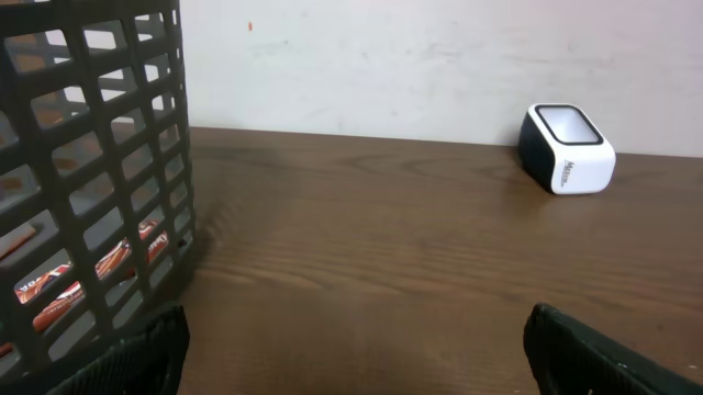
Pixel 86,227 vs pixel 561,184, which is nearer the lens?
pixel 86,227

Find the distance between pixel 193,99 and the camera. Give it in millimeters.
587

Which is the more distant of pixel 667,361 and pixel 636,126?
pixel 636,126

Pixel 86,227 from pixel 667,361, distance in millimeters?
393

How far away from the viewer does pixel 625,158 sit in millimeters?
573

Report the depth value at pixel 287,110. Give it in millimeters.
587

